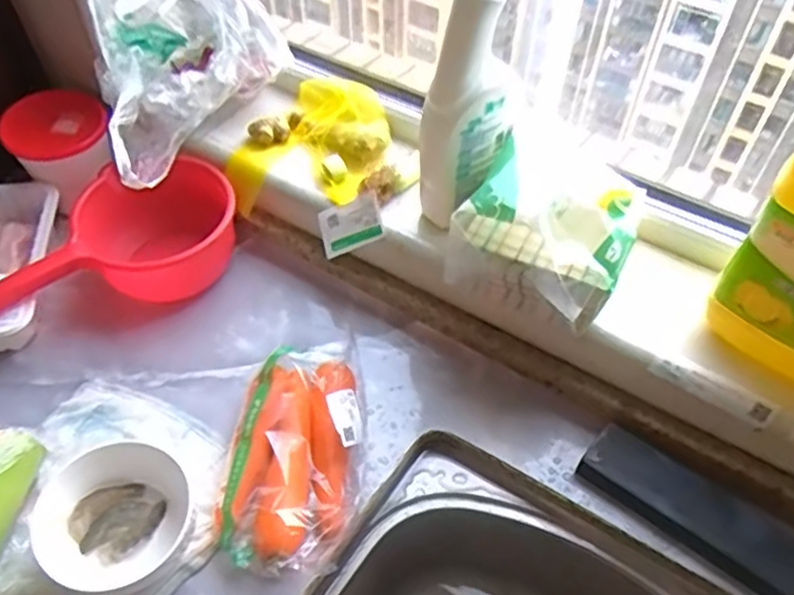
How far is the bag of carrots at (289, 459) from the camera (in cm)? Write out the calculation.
Endpoints: (324, 346), (274, 575)
Actual size ≈ 21.3 cm
Size in pixels = √((324 − 274)² + (575 − 346)²) = 234 px
Focal length ≈ 680 px
Distance = focal length × actual size / size in pixels = 680 × 21.3 / 234 = 61.9 cm
